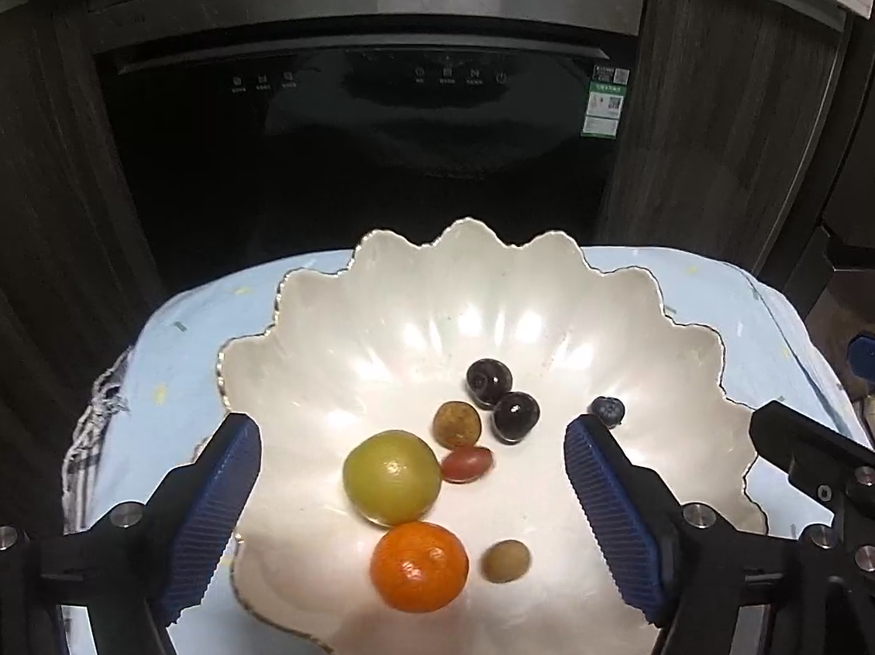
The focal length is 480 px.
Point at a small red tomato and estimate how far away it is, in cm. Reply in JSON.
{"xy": [467, 463], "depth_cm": 23.8}
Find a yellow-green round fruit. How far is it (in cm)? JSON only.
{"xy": [391, 477], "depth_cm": 20.1}
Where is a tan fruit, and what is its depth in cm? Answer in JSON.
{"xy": [506, 560], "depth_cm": 19.9}
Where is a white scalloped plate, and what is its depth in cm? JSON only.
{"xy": [480, 303], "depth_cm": 31.1}
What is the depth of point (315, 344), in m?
0.268
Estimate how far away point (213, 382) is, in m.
0.290
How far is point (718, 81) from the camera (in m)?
0.420
